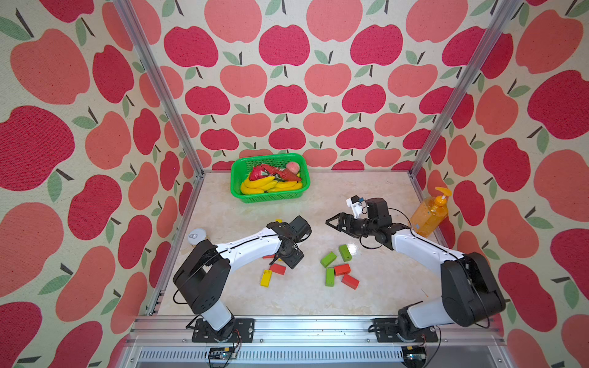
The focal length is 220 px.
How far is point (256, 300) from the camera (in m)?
0.823
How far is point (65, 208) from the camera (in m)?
0.534
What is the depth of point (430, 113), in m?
1.010
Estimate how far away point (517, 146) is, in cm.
68.0
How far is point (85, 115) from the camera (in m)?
0.581
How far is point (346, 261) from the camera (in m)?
0.913
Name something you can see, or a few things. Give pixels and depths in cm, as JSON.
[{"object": "pink peach", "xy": [294, 166], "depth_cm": 116.0}, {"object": "orange soap dispenser bottle", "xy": [427, 217], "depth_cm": 87.3}, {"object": "red block", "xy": [349, 281], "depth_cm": 84.6}, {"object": "green plastic basket", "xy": [240, 166], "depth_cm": 115.2}, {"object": "red snack bag", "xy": [261, 171], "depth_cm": 110.9}, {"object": "red block", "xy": [344, 268], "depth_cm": 87.9}]
